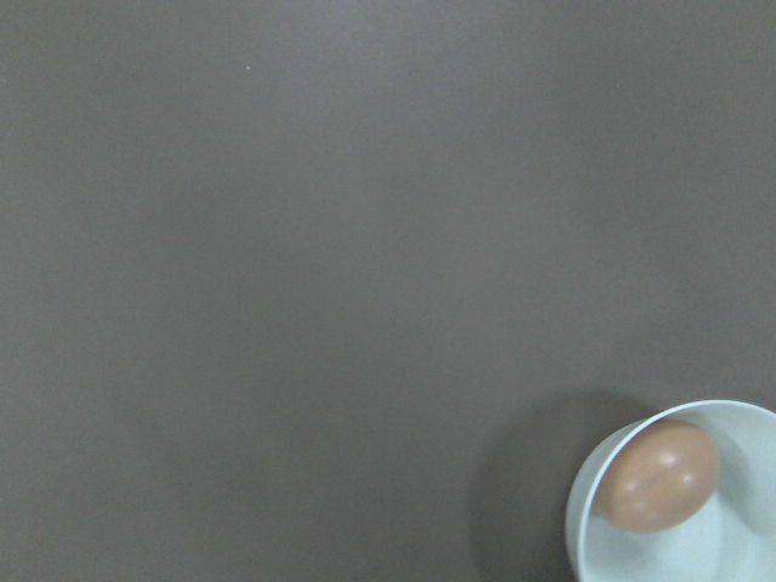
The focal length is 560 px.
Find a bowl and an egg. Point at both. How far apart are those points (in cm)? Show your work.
Bowl: at (725, 542), depth ≈ 26.8 cm
Egg: at (661, 478), depth ≈ 24.3 cm
Difference across the image ≈ 5.9 cm
Depth difference = 26.8 − 24.3 = 2.5 cm
Total distance = √(difference across the image² + depth difference²) = √(5.9² + 2.5²) = 6.4 cm
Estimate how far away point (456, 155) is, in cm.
28.6
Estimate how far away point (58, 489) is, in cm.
24.8
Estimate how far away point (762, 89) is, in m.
0.31
